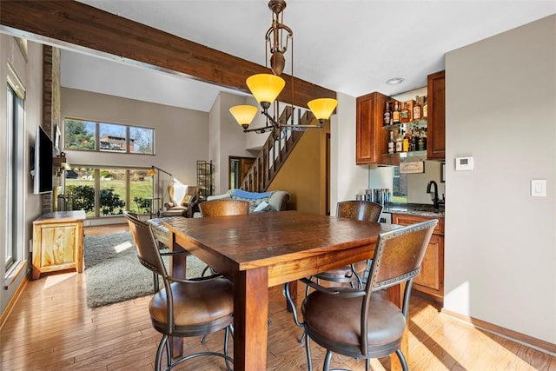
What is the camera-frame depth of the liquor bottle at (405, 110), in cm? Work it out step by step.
Opposite edges: (406, 101), (406, 122)
Actual size across the view ≈ 27.1 cm
Apparent size = 122 − 101 = 21 px
Focal length ≈ 250 px
Distance = focal length × actual size ÷ apparent size = 250 × 27.1 ÷ 21 = 322.6 cm
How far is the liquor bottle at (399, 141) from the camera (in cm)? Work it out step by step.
Opposite edges: (399, 131), (398, 152)
Actual size across the view ≈ 26.1 cm
Apparent size = √((399 − 398)² + (152 − 131)²) = 21 px
Distance = focal length × actual size ÷ apparent size = 250 × 26.1 ÷ 21 = 310.7 cm
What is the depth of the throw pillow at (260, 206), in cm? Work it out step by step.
Opposite edges: (252, 210), (271, 206)
Actual size across the view ≈ 41.1 cm
Apparent size = √((271 − 252)² + (210 − 206)²) = 19 px
Distance = focal length × actual size ÷ apparent size = 250 × 41.1 ÷ 19 = 540.8 cm
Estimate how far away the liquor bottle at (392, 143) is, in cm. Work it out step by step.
Opposite edges: (392, 131), (391, 154)
Actual size across the view ≈ 29.7 cm
Apparent size = √((392 − 391)² + (154 − 131)²) = 23 px
Distance = focal length × actual size ÷ apparent size = 250 × 29.7 ÷ 23 = 322.8 cm
